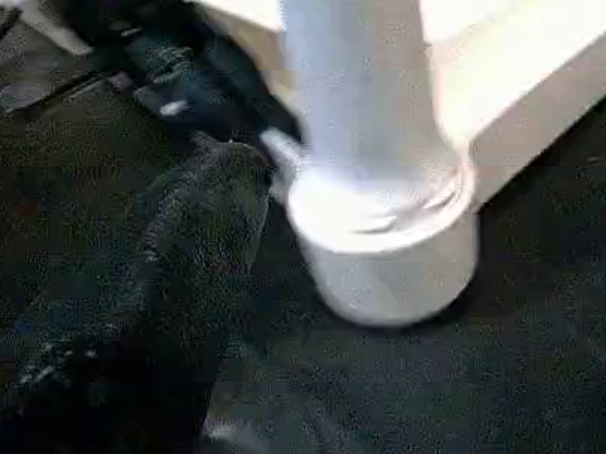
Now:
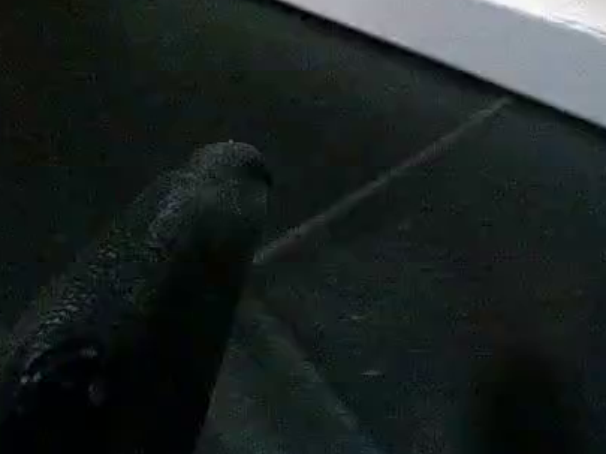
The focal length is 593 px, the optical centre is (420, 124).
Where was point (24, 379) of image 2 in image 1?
on the gripper
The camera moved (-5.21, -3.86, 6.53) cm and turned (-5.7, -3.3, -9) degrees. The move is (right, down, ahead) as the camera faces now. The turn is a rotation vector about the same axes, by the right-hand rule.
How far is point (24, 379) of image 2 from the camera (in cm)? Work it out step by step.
Match in image 1: it moves with the camera, so can't triangulate
Depth by eye ≈ 5.1 cm
